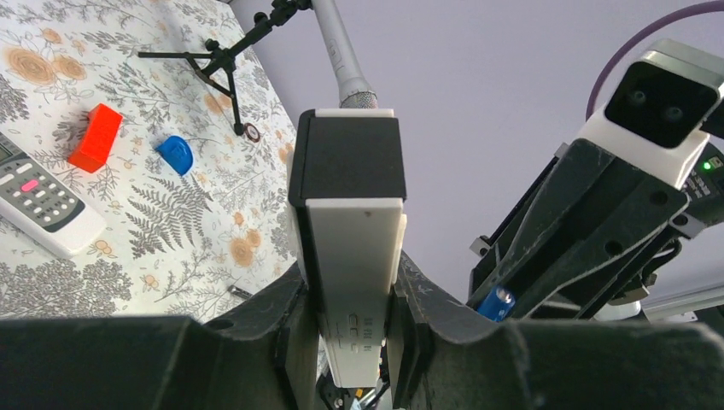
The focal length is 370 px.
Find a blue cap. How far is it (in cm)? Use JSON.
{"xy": [175, 155], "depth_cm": 48.1}
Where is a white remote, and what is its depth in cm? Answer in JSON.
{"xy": [354, 231], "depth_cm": 7.8}
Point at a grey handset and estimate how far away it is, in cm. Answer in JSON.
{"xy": [38, 201], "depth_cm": 32.0}
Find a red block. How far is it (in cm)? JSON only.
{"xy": [96, 137], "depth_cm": 38.3}
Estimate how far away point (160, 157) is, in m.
0.480
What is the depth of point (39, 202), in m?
0.320
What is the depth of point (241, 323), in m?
0.073
